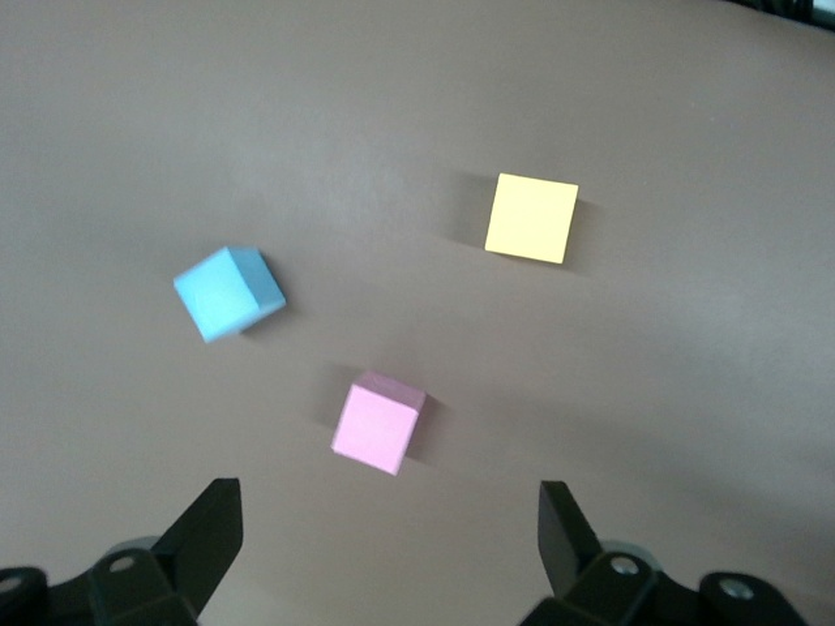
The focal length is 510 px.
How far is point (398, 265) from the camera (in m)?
0.474
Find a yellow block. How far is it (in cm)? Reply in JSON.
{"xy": [531, 217], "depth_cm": 39.1}
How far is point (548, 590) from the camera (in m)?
0.494
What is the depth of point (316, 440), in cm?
50.8
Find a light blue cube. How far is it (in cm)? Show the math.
Pixel: (231, 291)
Endpoints: (189, 314), (269, 268)
Size in pixels = sqrt((269 - 189)**2 + (314 - 268)**2) = 92 px
Physical size ~ 8.3 cm
Distance from the camera = focal length * physical size / size in pixels = 510 * 8.3 / 92 = 46.0 cm
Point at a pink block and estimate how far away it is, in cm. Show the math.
Pixel: (376, 420)
Endpoints: (361, 462), (394, 379)
Size in pixels = sqrt((394 - 361)**2 + (462 - 379)**2) = 89 px
Physical size ~ 8.1 cm
Distance from the camera = focal length * physical size / size in pixels = 510 * 8.1 / 89 = 46.4 cm
